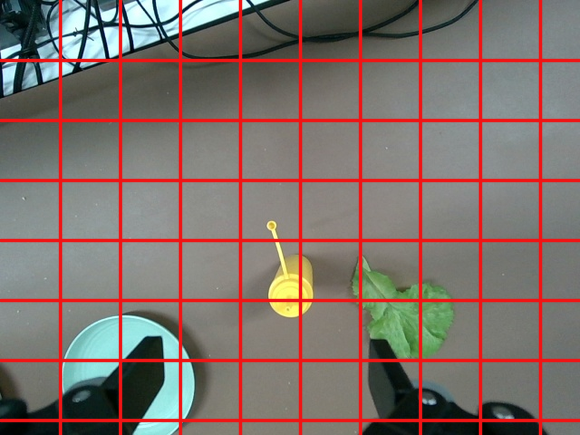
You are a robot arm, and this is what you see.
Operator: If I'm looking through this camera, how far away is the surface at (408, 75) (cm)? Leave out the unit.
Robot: 48.8
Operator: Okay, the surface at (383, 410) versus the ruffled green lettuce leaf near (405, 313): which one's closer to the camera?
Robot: surface at (383, 410)
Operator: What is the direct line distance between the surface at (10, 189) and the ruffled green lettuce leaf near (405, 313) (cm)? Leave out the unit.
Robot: 61.5
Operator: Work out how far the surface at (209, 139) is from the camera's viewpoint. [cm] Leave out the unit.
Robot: 50.8
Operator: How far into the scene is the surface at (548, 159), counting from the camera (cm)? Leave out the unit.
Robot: 48.2
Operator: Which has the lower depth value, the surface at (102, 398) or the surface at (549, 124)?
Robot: surface at (102, 398)
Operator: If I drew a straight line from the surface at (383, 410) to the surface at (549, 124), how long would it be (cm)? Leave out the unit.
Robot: 52.2
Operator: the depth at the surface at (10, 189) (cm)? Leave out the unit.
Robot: 52.8
